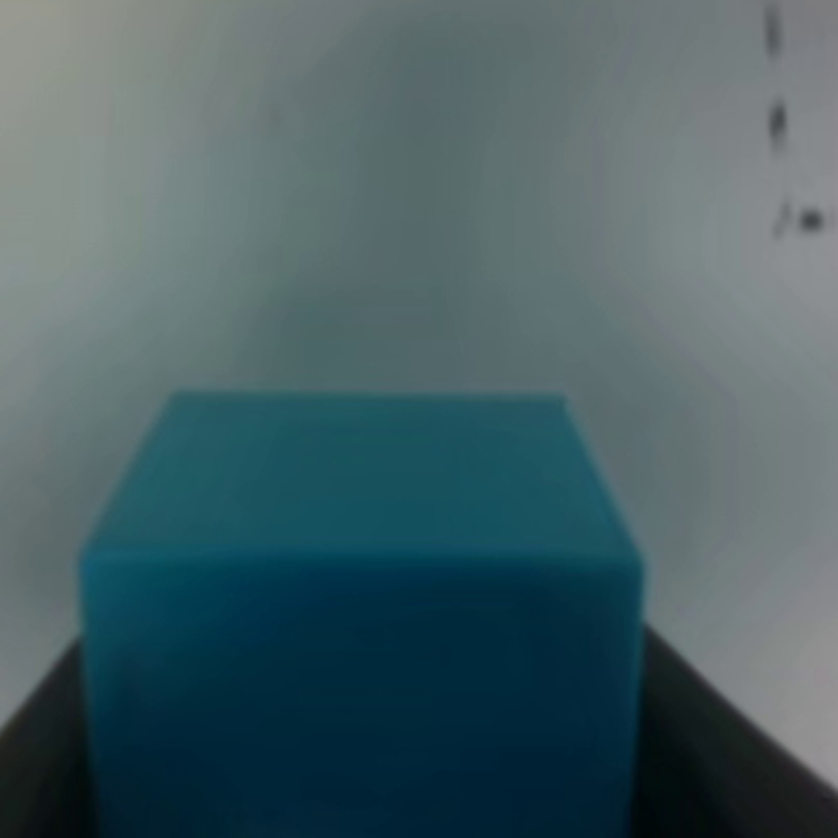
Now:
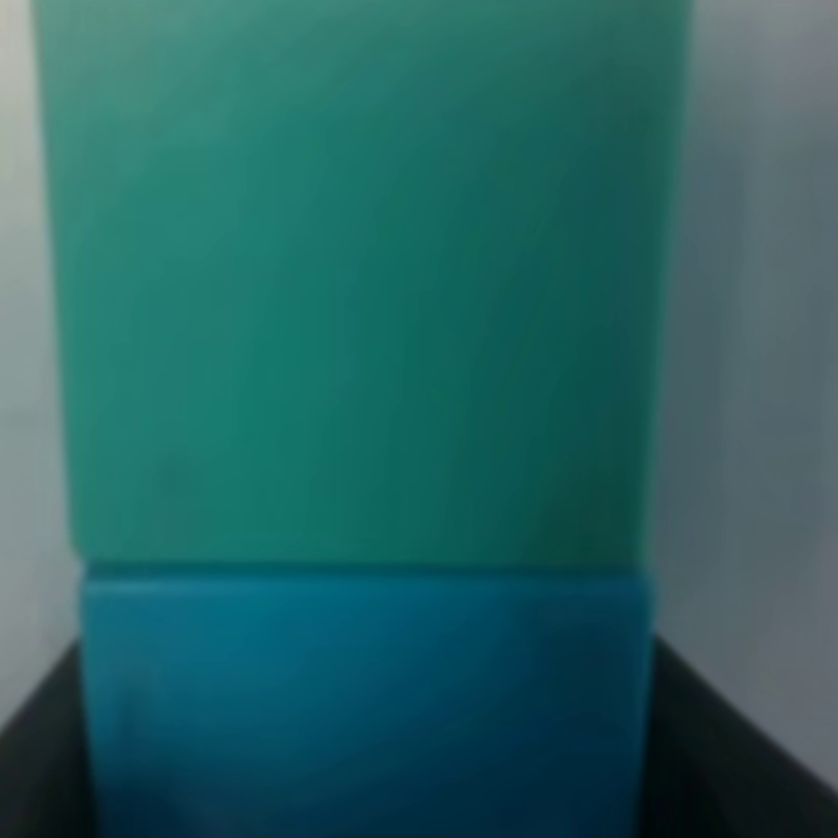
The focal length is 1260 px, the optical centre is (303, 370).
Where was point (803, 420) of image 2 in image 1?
out of view
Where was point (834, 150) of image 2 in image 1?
out of view
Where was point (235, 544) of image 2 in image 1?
out of view
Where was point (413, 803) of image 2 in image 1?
out of view
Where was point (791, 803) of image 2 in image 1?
on the gripper
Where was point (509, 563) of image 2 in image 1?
out of view
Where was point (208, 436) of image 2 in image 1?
out of view
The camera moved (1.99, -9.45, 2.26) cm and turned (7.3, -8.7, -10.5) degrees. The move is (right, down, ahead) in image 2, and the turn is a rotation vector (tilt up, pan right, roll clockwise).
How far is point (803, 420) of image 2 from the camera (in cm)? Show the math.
In image 1: out of view, so can't triangulate
Depth ~ 12.2 cm
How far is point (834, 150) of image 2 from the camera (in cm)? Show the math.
In image 1: out of view, so can't triangulate
Depth ~ 11.4 cm
